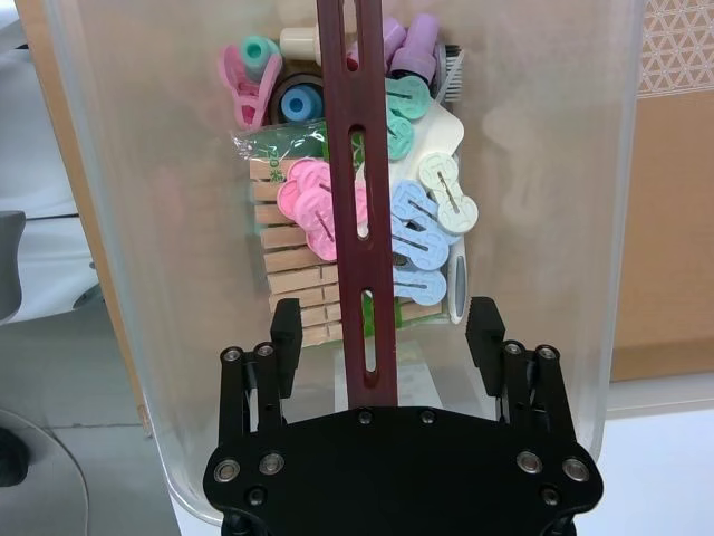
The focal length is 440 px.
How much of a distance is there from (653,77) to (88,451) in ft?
3.921

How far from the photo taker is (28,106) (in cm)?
41.5

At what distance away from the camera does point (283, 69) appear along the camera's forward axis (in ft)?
0.891

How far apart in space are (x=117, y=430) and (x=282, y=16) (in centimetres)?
98.9

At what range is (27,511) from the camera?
3.405ft

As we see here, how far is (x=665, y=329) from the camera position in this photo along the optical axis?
0.349 metres

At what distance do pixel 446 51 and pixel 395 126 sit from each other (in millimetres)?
63

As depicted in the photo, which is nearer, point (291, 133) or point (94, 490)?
point (291, 133)

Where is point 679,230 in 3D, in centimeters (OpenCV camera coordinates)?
(24.4, -2.9, 32.5)

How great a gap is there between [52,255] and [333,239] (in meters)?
0.379

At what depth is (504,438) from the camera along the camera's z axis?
4.55 inches

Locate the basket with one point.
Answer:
(134,279)

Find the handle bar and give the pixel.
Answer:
(359,202)

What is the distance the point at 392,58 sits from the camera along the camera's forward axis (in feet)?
0.885

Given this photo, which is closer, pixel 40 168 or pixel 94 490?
pixel 40 168

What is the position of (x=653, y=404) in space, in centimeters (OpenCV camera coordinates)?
(23.5, 10.7, 34.2)

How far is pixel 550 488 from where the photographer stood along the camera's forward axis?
0.105m

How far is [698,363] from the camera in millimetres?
358
